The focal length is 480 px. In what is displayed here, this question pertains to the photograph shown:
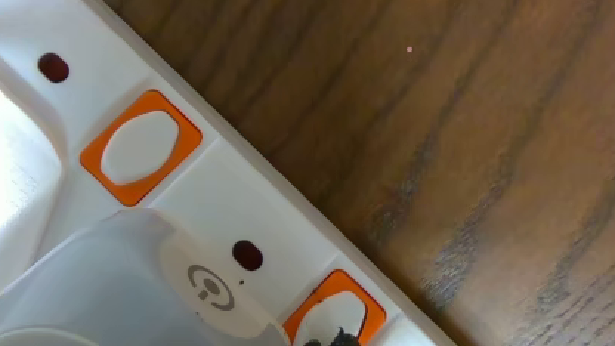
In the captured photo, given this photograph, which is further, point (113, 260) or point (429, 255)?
point (429, 255)

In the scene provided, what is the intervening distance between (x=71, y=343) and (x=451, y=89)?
0.089m

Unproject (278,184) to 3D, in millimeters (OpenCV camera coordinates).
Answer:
(-6, 3, 104)

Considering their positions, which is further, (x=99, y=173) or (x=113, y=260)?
(x=99, y=173)

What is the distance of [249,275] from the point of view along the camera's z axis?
0.096 meters

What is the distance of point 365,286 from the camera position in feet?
0.326

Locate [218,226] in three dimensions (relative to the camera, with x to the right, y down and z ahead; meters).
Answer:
(-0.018, 0.011, 0.097)

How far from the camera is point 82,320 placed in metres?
0.065

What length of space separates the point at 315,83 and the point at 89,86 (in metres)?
0.048

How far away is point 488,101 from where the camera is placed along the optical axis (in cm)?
10.8

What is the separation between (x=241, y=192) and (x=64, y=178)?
3.5 cm

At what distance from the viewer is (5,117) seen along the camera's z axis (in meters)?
0.094

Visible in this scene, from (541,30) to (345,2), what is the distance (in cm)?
4.3

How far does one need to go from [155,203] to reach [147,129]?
0.015 m

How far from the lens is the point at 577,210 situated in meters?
0.108

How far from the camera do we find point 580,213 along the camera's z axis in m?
0.108

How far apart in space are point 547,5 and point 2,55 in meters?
0.113

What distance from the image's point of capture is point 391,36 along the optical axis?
109mm

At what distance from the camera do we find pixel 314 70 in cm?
11.2

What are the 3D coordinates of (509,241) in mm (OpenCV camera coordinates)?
(47, 16, 110)
